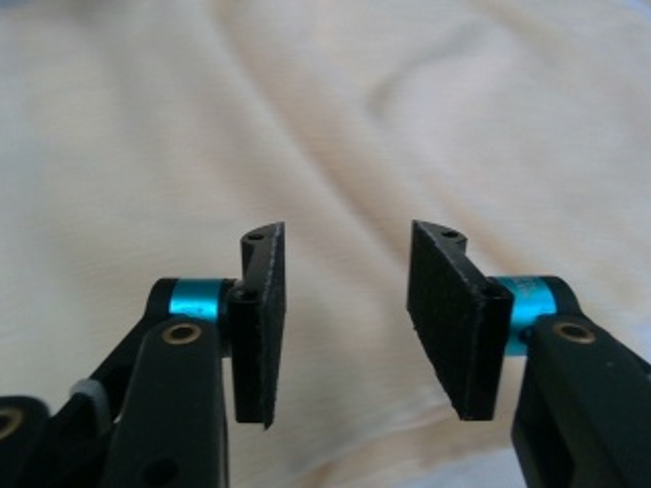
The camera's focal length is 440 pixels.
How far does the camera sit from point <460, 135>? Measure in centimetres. 25.3 centimetres
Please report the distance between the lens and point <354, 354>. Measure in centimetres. 17.7 centimetres
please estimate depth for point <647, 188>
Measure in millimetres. 240 millimetres
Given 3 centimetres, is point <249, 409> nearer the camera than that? no
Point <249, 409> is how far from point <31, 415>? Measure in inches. 1.4 inches
